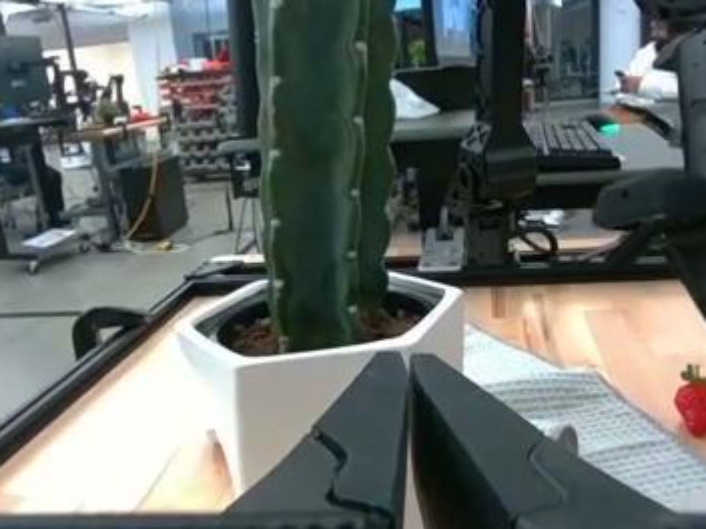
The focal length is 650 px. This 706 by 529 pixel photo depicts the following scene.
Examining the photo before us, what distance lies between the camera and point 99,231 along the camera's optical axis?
4.53m

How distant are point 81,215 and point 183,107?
1.14 m

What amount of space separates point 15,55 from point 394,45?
5000 millimetres

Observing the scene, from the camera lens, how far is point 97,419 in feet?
1.81

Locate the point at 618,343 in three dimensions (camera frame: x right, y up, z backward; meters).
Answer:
(0.243, -0.073, -0.595)

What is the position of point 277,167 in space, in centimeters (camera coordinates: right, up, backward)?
(-3.5, 4.5, -30.4)

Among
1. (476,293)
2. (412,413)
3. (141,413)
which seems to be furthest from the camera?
(476,293)

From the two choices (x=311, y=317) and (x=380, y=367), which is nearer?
(x=380, y=367)

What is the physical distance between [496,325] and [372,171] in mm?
381

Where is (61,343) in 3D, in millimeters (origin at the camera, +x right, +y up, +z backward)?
(-1325, -360, -2923)

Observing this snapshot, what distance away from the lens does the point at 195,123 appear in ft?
16.53

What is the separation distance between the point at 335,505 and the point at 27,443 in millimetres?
549

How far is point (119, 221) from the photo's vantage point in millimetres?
4486

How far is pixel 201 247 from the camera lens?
415.3 cm

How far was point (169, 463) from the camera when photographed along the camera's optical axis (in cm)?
48.0

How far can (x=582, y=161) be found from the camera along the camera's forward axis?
3.419 feet

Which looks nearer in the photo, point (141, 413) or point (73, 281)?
point (141, 413)

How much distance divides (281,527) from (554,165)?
3.565 feet

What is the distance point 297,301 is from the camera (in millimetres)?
320

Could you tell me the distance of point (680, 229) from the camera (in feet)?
1.35

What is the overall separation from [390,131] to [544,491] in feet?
0.93

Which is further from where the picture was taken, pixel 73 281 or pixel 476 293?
pixel 73 281

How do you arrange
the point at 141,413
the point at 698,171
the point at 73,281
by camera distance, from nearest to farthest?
the point at 698,171 < the point at 141,413 < the point at 73,281
